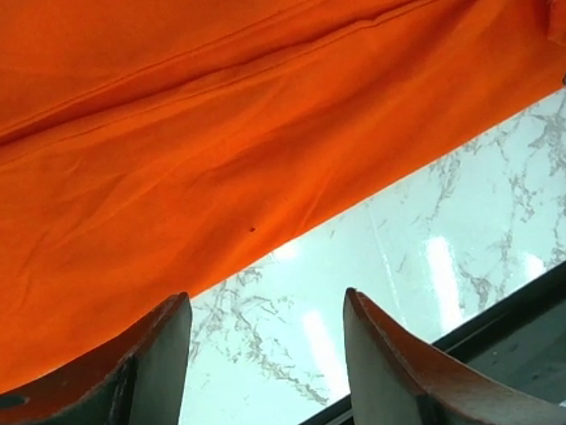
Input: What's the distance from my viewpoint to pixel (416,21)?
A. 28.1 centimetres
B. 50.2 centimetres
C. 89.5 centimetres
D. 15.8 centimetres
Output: A
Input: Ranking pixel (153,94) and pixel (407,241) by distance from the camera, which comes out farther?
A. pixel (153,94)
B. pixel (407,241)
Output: B
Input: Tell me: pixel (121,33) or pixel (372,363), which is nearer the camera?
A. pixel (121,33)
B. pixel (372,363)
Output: B
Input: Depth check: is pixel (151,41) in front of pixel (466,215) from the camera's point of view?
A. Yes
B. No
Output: A
